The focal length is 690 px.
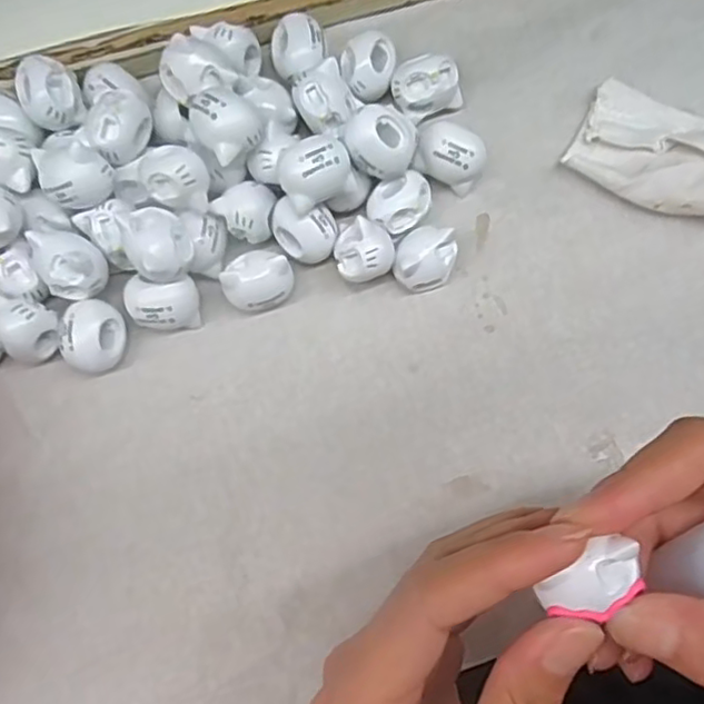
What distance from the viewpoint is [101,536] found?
253 millimetres

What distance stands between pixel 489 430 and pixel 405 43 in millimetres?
160

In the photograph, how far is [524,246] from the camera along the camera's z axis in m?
0.271

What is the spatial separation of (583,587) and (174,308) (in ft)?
0.553

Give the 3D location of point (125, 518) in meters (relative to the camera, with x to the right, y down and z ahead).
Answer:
(-0.082, 0.061, 0.254)

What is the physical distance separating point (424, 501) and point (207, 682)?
0.325 ft

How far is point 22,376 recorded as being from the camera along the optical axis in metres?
0.266

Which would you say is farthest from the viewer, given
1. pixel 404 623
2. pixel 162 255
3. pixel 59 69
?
pixel 59 69

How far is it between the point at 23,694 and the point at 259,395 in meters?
0.132

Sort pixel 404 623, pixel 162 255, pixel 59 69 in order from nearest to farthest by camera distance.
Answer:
pixel 404 623, pixel 162 255, pixel 59 69

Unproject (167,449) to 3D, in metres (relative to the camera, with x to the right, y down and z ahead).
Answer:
(-0.068, 0.037, 0.258)

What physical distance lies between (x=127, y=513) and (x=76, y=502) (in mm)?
19

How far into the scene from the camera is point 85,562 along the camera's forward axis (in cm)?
25.1

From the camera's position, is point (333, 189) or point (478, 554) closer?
point (478, 554)

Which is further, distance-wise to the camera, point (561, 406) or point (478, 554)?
point (561, 406)

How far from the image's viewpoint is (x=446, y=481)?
0.829ft

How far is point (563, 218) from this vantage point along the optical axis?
0.895 ft

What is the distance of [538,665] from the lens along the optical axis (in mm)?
155

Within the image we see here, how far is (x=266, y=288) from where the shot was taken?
0.253 m

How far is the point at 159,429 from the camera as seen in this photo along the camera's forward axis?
260mm

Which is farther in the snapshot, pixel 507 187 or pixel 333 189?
pixel 507 187

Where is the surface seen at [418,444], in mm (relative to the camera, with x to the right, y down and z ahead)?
(25, 35, 256)

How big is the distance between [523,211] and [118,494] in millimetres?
187
